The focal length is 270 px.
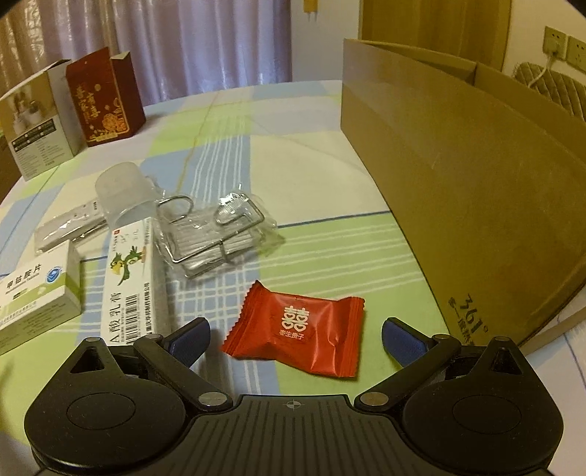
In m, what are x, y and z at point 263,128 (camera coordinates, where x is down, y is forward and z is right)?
(-0.150, 0.355, -0.040)

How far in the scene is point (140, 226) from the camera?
0.189m

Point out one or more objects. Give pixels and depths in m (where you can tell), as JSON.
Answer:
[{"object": "red candy packet", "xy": [299, 325], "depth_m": 0.141}, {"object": "cardboard box", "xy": [460, 190], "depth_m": 0.125}, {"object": "clear plastic case", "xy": [124, 196]}, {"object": "bagged wire rack", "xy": [216, 234]}]

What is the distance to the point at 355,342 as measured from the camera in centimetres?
13.6

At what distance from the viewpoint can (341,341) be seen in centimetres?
13.5

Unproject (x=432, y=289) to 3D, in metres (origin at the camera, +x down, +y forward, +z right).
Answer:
(0.034, 0.166, 0.094)

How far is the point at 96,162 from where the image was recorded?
0.333 metres

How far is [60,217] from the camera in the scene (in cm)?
21.5

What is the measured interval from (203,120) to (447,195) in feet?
1.242

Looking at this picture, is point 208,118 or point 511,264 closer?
point 511,264

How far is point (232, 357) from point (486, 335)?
139 mm

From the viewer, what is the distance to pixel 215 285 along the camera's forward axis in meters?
0.180

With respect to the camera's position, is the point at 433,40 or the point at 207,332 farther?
the point at 433,40

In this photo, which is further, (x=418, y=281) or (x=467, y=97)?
(x=418, y=281)

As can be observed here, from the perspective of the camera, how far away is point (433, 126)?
0.449 ft

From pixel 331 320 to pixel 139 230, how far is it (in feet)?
0.500

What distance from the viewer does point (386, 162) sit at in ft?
0.729

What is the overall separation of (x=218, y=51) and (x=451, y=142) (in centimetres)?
136.9
